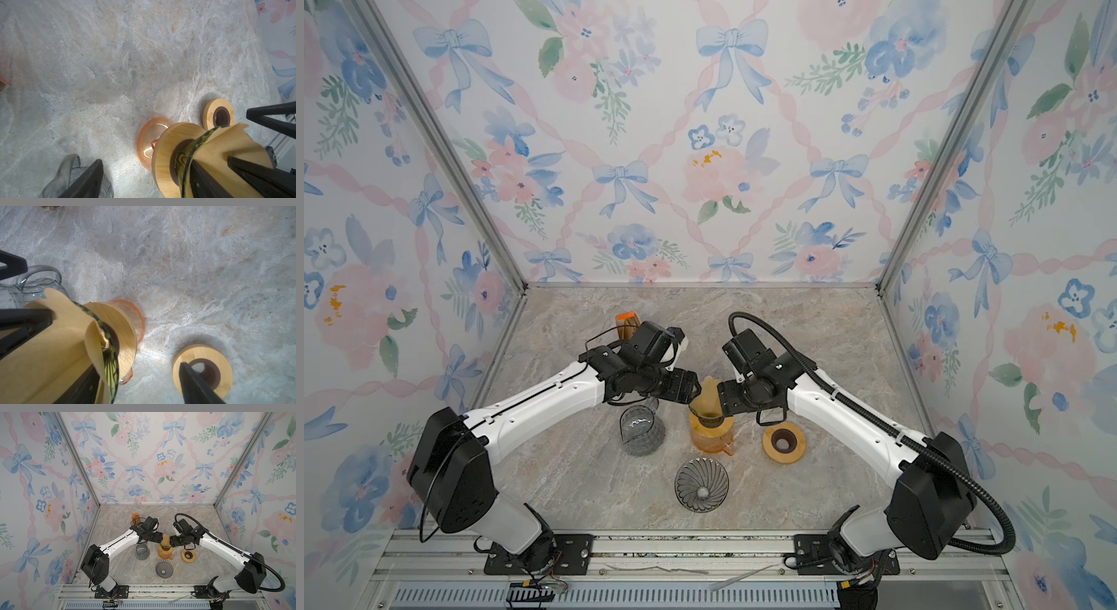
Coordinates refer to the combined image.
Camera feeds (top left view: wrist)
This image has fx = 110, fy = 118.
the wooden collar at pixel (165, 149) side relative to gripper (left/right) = Right.
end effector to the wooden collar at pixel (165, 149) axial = 38 mm.
